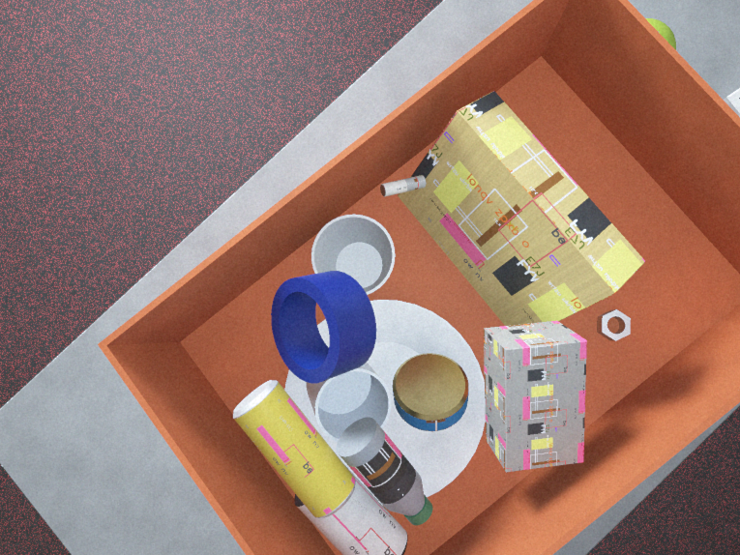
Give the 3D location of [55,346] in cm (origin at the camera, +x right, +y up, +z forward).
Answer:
(-81.6, -17.9, 136.6)

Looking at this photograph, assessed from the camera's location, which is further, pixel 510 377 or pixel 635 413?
pixel 635 413

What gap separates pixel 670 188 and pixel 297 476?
0.538 m

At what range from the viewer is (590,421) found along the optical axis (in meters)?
0.626

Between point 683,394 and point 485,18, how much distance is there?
510mm

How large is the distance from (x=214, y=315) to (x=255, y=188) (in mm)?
172

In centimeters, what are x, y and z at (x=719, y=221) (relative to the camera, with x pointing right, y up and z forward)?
(39.7, 6.3, 60.0)

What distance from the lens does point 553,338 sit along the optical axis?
1.639 ft

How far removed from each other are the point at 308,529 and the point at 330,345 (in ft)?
0.876

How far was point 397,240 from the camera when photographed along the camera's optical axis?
66.2 cm

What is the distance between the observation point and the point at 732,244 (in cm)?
60.6

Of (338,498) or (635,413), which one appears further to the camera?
(635,413)

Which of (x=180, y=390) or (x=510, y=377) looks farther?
(x=180, y=390)

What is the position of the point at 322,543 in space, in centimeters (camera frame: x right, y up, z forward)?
(-5.5, -31.2, 61.8)

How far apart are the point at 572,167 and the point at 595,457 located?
1.125 ft

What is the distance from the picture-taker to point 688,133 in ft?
1.794

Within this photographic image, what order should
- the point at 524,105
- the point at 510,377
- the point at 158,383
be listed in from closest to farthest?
the point at 510,377 → the point at 158,383 → the point at 524,105

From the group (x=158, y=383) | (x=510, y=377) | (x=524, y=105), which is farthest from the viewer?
(x=524, y=105)

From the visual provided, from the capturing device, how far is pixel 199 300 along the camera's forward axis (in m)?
0.575

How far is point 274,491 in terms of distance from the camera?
601mm

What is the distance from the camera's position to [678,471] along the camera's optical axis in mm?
1245

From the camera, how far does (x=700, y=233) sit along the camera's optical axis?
641mm

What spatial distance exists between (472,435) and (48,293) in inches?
48.74
